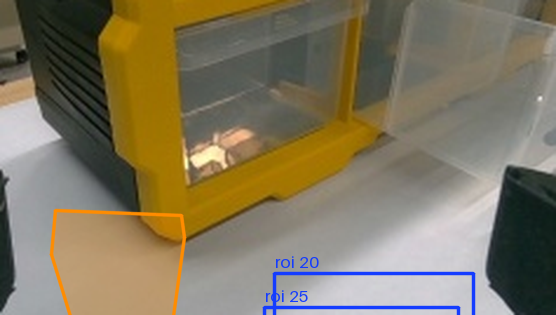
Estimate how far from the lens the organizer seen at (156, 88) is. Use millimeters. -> 195mm
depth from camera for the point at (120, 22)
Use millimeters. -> 183mm
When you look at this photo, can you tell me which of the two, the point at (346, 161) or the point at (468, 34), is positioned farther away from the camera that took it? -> the point at (346, 161)
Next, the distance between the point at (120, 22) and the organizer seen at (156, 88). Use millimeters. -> 28mm
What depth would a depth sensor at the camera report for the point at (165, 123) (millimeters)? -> 205mm
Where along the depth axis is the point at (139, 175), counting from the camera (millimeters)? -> 221mm
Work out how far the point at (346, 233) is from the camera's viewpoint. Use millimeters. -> 266mm
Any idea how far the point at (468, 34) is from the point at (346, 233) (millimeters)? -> 109mm
